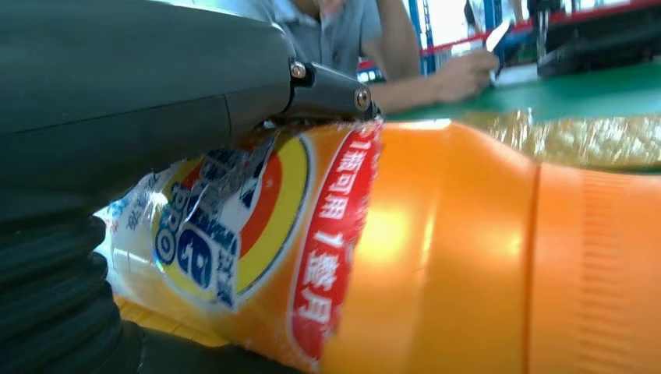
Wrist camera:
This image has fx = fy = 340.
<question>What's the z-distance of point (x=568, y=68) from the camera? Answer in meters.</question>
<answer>0.626 m</answer>
